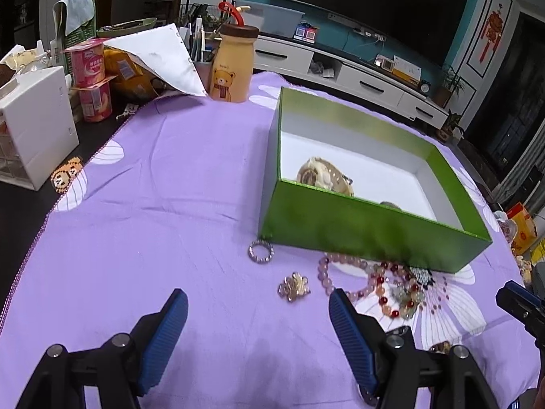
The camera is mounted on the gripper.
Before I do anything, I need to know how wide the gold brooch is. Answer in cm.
2.7
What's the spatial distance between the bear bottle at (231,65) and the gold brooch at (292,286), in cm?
34.9
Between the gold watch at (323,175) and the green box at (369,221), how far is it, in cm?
7.2
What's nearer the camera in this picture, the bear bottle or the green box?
green box
